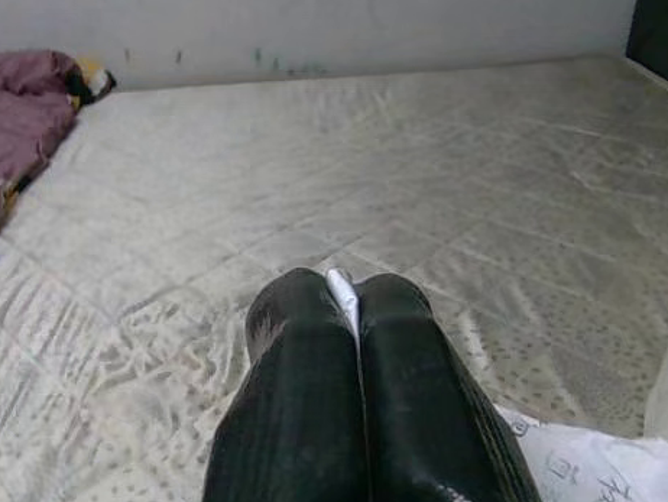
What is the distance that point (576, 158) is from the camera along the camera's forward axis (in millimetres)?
963

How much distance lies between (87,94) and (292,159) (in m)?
0.57

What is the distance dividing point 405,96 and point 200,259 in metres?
0.65

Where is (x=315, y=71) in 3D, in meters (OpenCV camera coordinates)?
(-0.044, -0.411, 1.360)

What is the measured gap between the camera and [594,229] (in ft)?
2.61

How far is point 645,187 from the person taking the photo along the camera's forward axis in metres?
0.88

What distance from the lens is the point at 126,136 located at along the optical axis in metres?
1.11

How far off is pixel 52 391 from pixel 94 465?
0.12 metres

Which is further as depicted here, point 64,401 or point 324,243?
point 324,243

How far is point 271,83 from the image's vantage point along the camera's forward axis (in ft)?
4.33

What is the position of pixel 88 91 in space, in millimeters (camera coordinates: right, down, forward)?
(-540, -350, 1265)

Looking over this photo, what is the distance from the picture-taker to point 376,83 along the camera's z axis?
1.29m

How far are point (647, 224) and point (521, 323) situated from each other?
28.5 cm

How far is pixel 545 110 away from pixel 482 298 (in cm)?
59.0

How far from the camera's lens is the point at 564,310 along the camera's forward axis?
663 millimetres

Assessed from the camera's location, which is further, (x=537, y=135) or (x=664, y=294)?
(x=537, y=135)

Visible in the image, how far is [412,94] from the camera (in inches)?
48.15

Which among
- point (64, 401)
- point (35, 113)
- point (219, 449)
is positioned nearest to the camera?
point (219, 449)

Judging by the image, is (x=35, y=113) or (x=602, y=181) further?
(x=35, y=113)

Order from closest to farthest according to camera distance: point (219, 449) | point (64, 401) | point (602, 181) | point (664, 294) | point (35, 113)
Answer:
point (219, 449), point (64, 401), point (664, 294), point (602, 181), point (35, 113)

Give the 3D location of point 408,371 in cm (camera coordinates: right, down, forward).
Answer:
(0.9, 1.4, 6.9)

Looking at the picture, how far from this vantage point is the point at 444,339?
7.9cm

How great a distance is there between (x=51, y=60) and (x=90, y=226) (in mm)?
545
